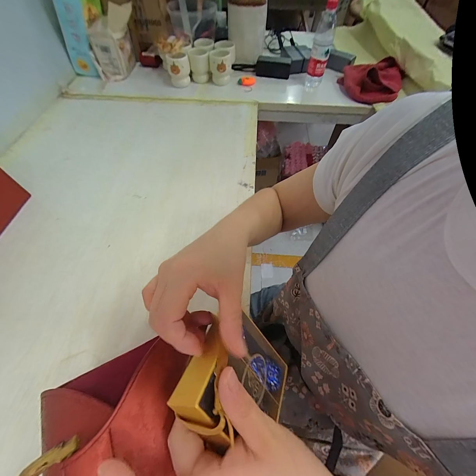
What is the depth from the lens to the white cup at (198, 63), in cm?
81.3
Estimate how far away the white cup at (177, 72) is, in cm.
78.7
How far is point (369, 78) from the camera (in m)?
0.733
